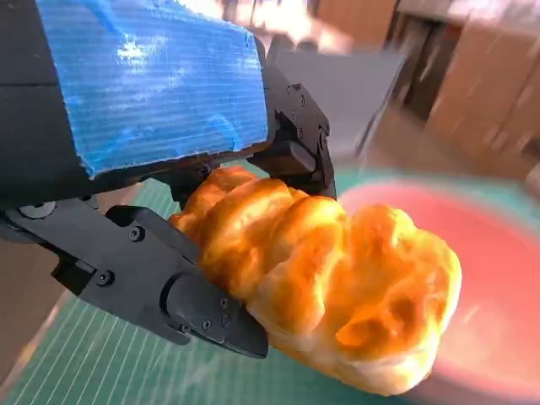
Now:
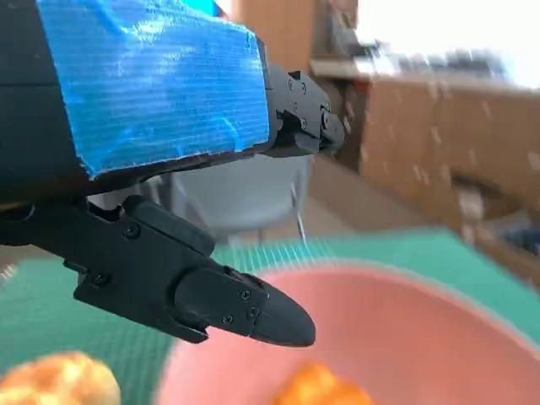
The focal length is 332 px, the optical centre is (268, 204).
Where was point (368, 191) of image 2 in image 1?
[431, 146]
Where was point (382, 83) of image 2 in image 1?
[474, 29]
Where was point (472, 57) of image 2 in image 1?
out of view
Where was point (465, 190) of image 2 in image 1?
[539, 161]
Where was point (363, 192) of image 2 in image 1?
[425, 147]
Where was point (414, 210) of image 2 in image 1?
[476, 173]
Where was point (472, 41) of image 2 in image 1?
out of view
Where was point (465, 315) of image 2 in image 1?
[518, 242]
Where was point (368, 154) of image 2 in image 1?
[440, 108]
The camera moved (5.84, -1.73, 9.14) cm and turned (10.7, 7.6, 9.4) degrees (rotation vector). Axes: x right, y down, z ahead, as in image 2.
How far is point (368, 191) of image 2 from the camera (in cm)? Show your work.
Same point in image 1: (431, 146)
Lens distortion: small
Without the rotation = (431, 146) rotated by (-10.7, -7.6, -9.4) degrees = (371, 189)
Disparity in x = 371 − 368 = 3 px, too small to triangulate
Estimated depth ≈ 246.1 cm
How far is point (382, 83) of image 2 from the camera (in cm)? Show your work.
Same point in image 1: (474, 29)
Lens distortion: small
Without the rotation = (474, 29) rotated by (-10.7, -7.6, -9.4) degrees = (383, 87)
Disparity in y = 87 − 83 = 4 px, too small to triangulate
Estimated depth ≈ 239.4 cm
